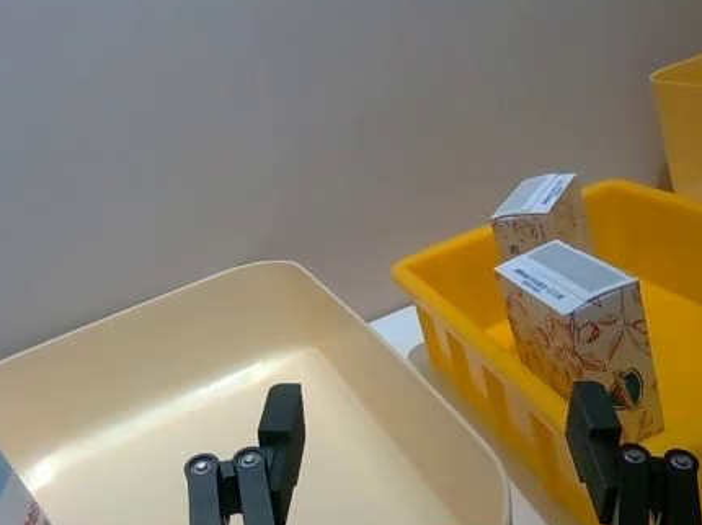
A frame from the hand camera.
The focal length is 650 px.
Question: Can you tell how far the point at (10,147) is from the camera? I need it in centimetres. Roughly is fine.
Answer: about 42 cm

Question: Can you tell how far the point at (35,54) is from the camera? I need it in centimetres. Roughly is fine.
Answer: about 41 cm

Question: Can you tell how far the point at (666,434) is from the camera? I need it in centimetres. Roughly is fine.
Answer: about 21 cm

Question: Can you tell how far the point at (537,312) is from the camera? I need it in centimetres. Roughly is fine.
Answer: about 26 cm

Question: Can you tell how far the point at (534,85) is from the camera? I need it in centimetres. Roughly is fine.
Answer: about 50 cm

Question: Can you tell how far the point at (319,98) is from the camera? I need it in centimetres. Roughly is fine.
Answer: about 46 cm

